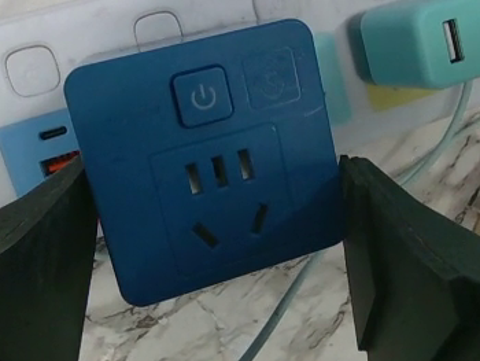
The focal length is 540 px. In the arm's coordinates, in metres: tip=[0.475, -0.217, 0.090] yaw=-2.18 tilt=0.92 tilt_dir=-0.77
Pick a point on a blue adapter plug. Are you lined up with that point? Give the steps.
Blue adapter plug: at (206, 110)
Spot straight below the gripper: (227, 170)
Error right in the picture ~ -0.008 m
Error up in the picture ~ 0.016 m
Picture right, in the arm's axes = (cos(yaw), sin(yaw)) = (cos(-2.18), sin(-2.18)) = (-0.572, -0.820)
Picture up, in the arm's axes = (-sin(yaw), cos(yaw)) = (0.820, -0.572)
Move = error right * picture right + error up * picture up = -0.008 * (-0.572, -0.820) + 0.016 * (0.820, -0.572) = (0.018, -0.003) m
New position = tip + move = (0.475, -0.217) + (0.018, -0.003) = (0.493, -0.220) m
Distance to move = sqrt(0.018**2 + (-0.003)**2) = 0.018 m
Lined up (within 0.02 m)? 0.018 < 0.02, so yes
